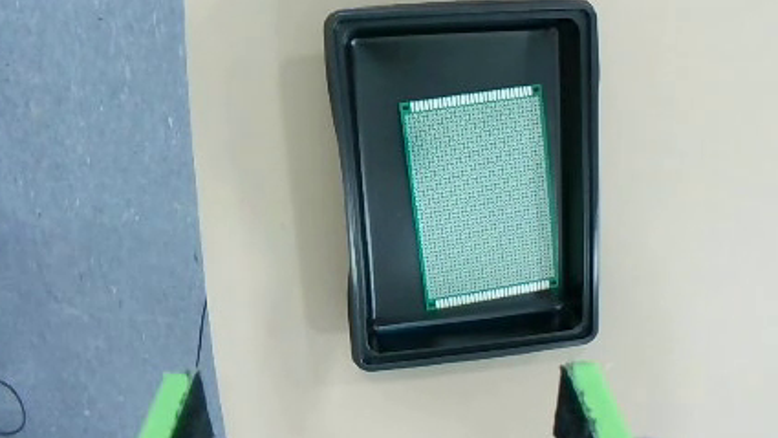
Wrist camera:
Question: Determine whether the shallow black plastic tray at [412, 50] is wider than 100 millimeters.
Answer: Yes.

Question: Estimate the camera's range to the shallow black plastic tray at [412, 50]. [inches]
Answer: In camera coordinates, the shallow black plastic tray at [412, 50] has a depth of 13.5 inches.

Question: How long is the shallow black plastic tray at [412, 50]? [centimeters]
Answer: Taking its longest dimension, the shallow black plastic tray at [412, 50] measures about 18.8 centimeters.

